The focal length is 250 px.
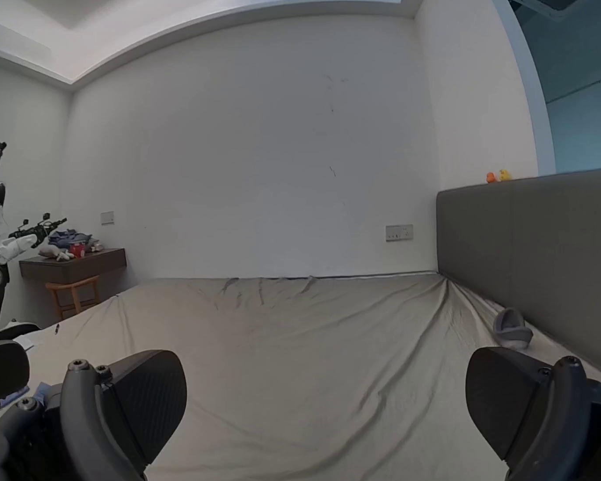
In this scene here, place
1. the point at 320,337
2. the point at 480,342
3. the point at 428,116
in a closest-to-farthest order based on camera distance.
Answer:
the point at 480,342 < the point at 320,337 < the point at 428,116

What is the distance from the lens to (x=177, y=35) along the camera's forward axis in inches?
53.17

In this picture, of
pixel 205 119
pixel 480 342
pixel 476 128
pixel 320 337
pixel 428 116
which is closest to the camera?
pixel 480 342

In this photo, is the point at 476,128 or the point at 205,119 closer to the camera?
the point at 476,128

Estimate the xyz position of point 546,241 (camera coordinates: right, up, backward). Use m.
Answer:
(0.716, -0.010, -0.489)

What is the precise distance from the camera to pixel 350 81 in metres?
1.34

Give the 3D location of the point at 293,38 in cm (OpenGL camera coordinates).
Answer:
(-8.9, 137.5, -134.5)

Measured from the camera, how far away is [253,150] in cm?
147.5

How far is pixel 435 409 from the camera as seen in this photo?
397 millimetres

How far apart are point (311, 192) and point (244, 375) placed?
3.606 ft

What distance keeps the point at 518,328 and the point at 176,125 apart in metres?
2.08

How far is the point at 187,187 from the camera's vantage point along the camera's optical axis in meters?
1.55

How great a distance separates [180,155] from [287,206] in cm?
83.7

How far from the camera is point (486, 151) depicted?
0.84m

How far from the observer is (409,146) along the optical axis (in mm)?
1354

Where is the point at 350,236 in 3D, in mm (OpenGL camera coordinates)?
(299, 22, -1471)

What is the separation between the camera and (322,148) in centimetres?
142.5

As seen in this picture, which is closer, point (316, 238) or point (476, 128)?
point (476, 128)

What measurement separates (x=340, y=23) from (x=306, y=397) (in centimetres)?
204.1

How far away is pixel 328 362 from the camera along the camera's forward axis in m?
0.65

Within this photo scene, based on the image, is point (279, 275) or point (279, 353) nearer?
point (279, 353)

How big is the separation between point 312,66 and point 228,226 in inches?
46.11

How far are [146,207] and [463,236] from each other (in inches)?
79.25
